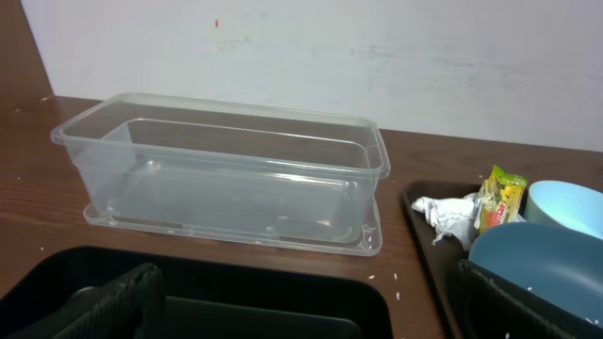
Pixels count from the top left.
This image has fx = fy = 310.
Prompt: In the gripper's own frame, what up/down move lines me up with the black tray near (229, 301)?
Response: down 5.7 in

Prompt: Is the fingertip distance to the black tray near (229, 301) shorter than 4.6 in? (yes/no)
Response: no

